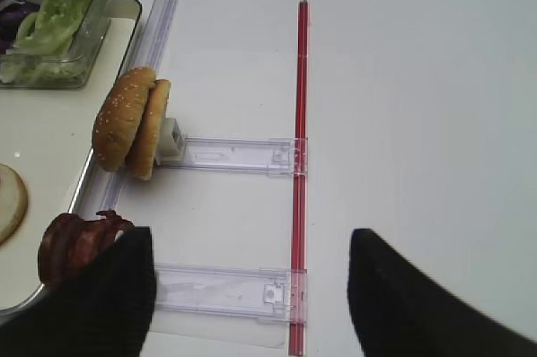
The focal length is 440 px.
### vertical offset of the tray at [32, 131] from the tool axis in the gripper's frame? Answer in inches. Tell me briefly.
It's 2.4 in down.

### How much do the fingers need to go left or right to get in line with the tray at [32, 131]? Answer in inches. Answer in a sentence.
With respect to the gripper tips, the lateral displacement of the tray at [32, 131] is 7.6 in to the left.

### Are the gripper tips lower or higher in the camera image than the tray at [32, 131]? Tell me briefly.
In the camera image, the gripper tips appear lower than the tray at [32, 131].

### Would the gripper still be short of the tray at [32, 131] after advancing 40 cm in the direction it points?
No

